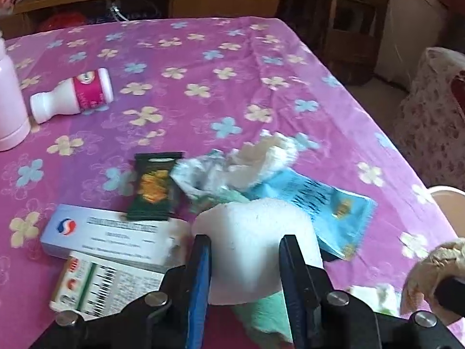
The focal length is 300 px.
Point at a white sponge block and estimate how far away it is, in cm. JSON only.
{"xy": [246, 233], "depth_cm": 11.1}
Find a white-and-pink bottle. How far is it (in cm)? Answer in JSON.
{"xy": [89, 90], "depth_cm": 32.0}
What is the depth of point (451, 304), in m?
0.119
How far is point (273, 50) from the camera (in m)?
0.563
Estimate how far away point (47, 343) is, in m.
0.054
